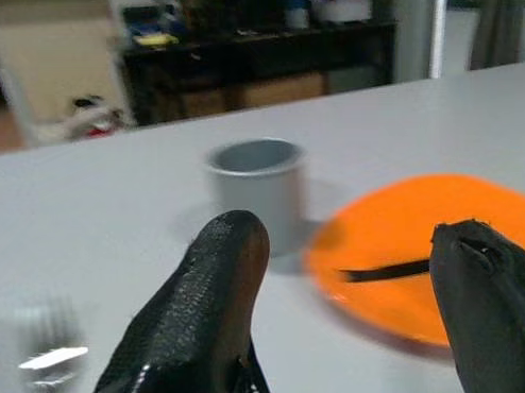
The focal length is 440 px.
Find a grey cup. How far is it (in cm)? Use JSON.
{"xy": [255, 182], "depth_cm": 32.6}
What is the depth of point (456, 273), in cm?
8.7
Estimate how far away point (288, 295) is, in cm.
31.7
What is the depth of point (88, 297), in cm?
32.1
